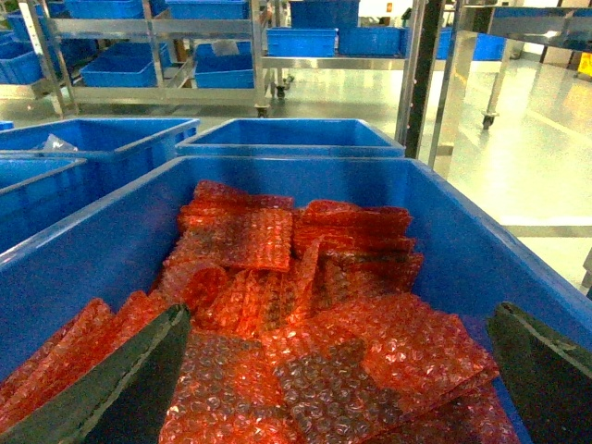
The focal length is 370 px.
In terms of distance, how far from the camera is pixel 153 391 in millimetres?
80

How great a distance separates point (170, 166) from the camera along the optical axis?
1.574 ft

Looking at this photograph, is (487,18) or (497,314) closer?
(497,314)

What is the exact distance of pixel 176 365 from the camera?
0.092 metres

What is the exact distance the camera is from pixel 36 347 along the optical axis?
247mm

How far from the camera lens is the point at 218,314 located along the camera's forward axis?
1.016 ft

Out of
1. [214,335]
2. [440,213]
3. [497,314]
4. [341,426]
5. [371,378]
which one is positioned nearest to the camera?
[497,314]

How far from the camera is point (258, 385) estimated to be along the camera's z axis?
0.239m

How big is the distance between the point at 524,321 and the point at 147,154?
70.0 centimetres

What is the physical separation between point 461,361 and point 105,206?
313 millimetres

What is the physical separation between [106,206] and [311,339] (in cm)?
21.8

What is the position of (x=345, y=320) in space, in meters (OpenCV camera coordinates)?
(0.034, 0.070, 0.286)

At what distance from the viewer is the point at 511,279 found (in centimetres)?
24.1

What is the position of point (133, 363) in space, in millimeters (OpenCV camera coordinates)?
(-33, 27, 74)

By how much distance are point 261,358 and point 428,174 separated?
31.0cm

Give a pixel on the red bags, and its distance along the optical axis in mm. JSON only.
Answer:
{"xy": [277, 305], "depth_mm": 335}

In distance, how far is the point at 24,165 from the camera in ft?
1.787
